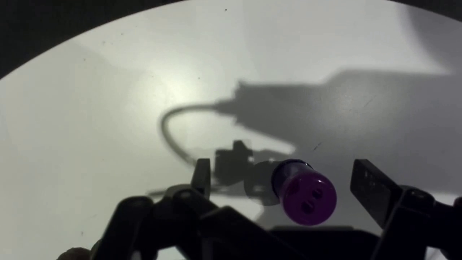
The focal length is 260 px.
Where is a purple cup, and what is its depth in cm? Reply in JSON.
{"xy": [304, 190], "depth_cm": 21.2}
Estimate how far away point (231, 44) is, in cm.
25.5
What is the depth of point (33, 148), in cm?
26.0
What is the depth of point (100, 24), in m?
0.257
